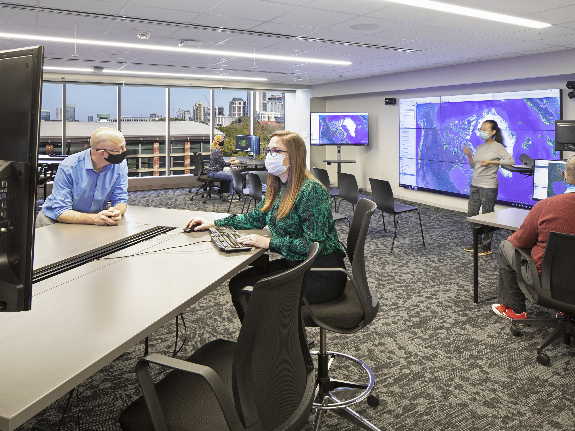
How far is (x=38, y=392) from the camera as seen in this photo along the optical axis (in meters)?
0.95

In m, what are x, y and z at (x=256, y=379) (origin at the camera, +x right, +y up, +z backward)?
(-0.08, -0.45, -1.21)

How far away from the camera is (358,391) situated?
7.66ft

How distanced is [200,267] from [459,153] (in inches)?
268

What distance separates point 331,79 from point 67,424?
894cm

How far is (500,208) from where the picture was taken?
7.00m

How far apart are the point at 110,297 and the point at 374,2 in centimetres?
347

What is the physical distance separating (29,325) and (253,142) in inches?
340

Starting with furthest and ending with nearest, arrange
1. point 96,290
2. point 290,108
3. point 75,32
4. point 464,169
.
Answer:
point 290,108
point 464,169
point 75,32
point 96,290

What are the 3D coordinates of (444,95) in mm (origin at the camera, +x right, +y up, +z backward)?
(2820, 2168, -7961)

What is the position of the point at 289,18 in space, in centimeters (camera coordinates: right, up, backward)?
(2, 198, -443)

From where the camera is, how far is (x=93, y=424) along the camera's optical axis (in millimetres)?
2054

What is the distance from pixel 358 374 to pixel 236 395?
147 cm

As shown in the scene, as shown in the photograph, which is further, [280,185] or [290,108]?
[290,108]

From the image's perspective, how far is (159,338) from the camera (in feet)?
9.54

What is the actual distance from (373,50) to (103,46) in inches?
147

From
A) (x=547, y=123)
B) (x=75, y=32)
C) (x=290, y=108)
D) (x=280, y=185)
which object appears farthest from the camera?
(x=290, y=108)

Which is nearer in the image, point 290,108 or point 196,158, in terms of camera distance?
point 196,158

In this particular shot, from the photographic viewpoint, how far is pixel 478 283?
4.01 metres

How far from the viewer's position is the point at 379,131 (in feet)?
31.4

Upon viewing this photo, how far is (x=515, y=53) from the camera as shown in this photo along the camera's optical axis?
6.18 meters

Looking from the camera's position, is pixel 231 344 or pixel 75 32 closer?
pixel 231 344

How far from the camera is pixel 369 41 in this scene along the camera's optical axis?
5.48 meters
